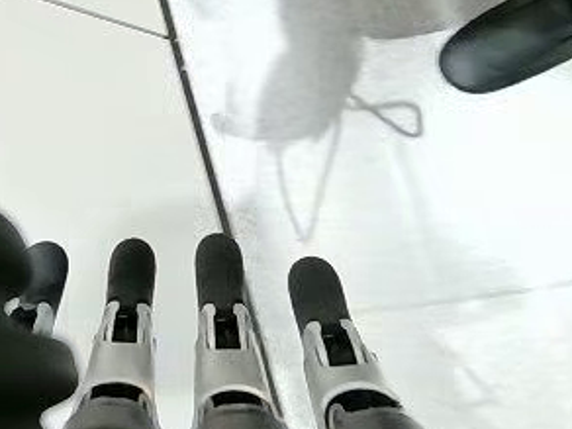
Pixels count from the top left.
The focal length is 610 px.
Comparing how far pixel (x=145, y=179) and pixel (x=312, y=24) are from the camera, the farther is pixel (x=312, y=24).
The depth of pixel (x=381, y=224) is 62.3 centimetres.
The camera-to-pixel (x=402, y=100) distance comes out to 60.6 centimetres.
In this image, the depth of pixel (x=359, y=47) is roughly 60.5 centimetres.
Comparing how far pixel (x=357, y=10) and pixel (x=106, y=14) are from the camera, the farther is pixel (x=357, y=10).
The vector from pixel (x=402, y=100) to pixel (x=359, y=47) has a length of 6.4 centimetres.
